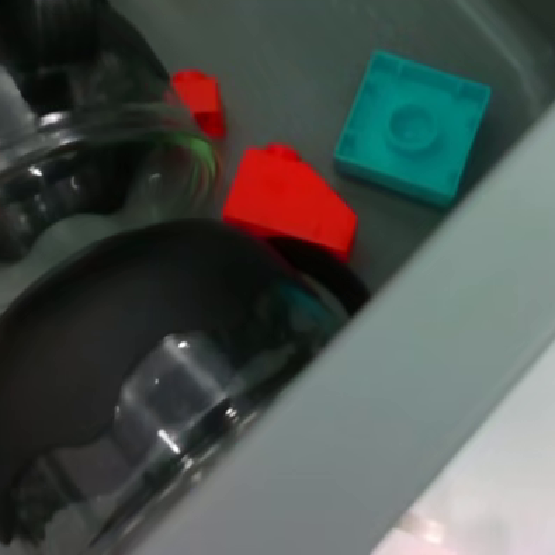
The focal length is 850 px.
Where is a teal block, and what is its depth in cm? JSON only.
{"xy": [415, 127], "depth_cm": 22.1}
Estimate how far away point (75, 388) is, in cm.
13.5
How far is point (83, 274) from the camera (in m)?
0.14
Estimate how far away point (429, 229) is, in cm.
21.9
